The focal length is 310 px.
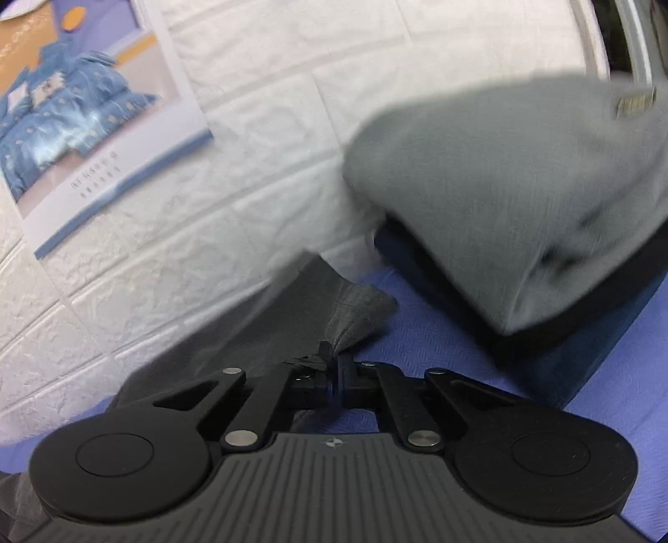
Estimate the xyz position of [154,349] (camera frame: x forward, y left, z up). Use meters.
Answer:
(0.266, 0.178, -0.079)

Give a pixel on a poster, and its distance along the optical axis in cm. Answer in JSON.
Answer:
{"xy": [84, 125], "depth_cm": 16.9}

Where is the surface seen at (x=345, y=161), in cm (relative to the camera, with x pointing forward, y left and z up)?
(24.1, -0.9, 8.7)

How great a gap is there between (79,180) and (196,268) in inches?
5.25

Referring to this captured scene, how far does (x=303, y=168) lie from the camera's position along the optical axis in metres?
0.237

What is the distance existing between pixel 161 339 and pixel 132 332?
0.102 feet

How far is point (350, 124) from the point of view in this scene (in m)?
0.231

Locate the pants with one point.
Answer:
(334, 309)

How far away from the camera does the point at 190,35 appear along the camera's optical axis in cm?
16.6

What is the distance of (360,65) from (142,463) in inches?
10.50

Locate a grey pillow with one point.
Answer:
[521,200]

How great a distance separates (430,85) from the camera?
0.755ft

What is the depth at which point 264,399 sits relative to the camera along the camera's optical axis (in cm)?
7.2

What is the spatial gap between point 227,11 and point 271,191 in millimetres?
156

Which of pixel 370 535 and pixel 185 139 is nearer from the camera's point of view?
pixel 370 535

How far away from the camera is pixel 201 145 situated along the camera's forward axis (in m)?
0.208

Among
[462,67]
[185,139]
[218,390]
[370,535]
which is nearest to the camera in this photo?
[370,535]

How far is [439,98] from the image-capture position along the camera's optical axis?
0.236 m

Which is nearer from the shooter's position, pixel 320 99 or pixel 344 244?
pixel 320 99

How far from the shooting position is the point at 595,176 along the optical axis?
8.5cm
